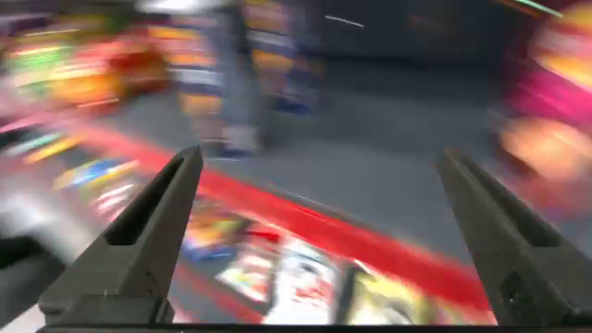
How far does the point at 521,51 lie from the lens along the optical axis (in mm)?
370

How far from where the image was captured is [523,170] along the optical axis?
0.917 feet

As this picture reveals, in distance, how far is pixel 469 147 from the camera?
31.7 centimetres
